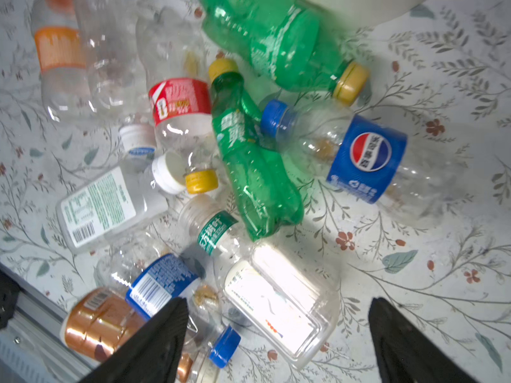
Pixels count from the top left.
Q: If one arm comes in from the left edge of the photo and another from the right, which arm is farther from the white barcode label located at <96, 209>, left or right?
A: right
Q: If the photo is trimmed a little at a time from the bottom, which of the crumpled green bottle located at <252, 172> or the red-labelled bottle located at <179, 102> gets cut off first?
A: the crumpled green bottle
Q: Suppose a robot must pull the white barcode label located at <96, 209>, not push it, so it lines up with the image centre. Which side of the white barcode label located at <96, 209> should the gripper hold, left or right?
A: right
